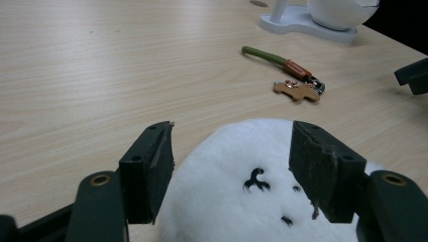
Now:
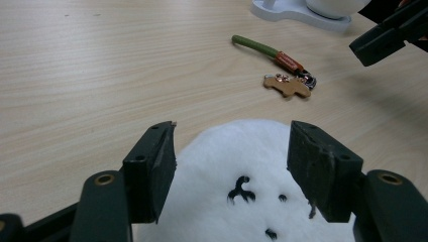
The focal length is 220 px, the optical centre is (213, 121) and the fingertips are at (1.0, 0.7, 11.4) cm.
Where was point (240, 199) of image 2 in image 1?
[256, 188]
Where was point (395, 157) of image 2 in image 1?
[409, 157]
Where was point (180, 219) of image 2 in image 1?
[200, 202]
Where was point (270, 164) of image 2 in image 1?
[283, 158]
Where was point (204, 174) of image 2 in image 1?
[221, 164]
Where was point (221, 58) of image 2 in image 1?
[232, 67]
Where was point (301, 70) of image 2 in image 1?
[309, 76]
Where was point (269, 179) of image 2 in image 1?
[283, 171]
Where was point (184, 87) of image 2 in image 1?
[198, 92]
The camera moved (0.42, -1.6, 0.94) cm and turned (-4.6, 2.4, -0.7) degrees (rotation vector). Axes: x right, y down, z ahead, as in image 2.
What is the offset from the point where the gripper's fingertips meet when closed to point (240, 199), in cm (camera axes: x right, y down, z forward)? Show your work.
Same point in image 1: (256, 188)
Lens distortion: small
With the camera's turn undone = (256, 188) rotated by (4.6, -2.4, 0.7) degrees = (245, 169)
Parallax in y = 169 − 199 = -30 px
Pixels from centre = 169 − 121 = 48 px
Depth = (focal length × move down − pixels from centre × move ahead) / parallax = (220 × (-1.6) − 48 × 0.94) / (-30) = (-352 − 45.12) / (-30) = -397.12 / (-30) = 13.2 cm
Right of the camera = (x − centre x) × depth / focal length = (240 − 213) × 13.2 / 220 = 1.6 cm
Down from the camera = (y − centre y) × depth / focal length = (199 − 121) × 13.2 / 220 = 4.7 cm
Offset = (right, down, depth) − fingertips = (1.6, 4.7, 13.2) − (1.0, 0.7, 11.4) = (0.6, 4.0, 1.8) cm
Is that point where the fingertips would close? no
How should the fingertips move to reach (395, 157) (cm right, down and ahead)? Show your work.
Same point in image 1: (409, 157)
Lens distortion: small
With the camera's turn undone = (409, 157) rotated by (4.6, -2.4, 0.7) degrees = (391, 140)
Parallax in y = 140 − 157 = -17 px
Pixels from centre = 140 − 121 = 19 px
Depth = (focal length × move down − pixels from centre × move ahead) / parallax = (220 × (-1.6) − 19 × 0.94) / (-17) = (-352 − 17.86) / (-17) = -369.86 / (-17) = 21.8 cm
Right of the camera ≈ 18.2 cm
Down from the camera ≈ 3.7 cm
Offset = (right, down, depth) − fingertips = (18.2, 3.7, 21.8) − (1.0, 0.7, 11.4) = (17.2, 3.0, 10.4) cm
Is that point where the fingertips would close? no
